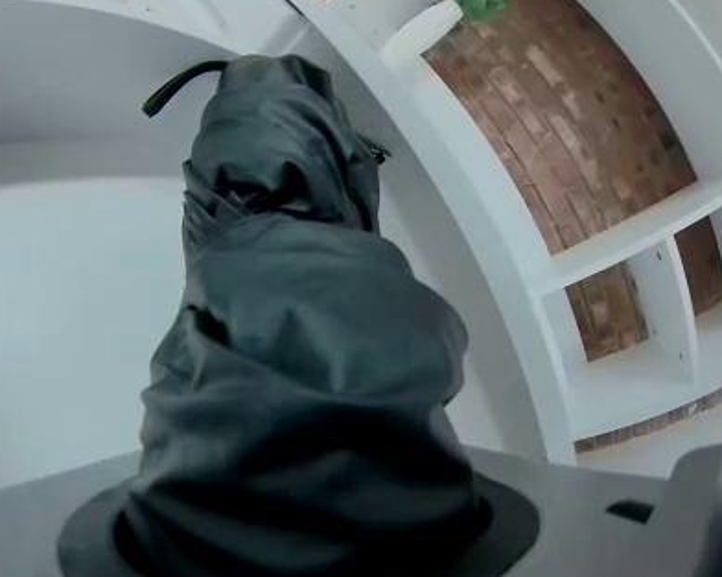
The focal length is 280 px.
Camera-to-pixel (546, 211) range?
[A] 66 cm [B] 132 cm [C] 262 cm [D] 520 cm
A
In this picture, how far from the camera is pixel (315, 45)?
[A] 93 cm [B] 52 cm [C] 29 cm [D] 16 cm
D
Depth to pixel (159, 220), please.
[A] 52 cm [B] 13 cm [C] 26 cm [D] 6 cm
B
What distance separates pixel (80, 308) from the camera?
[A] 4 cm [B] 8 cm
B
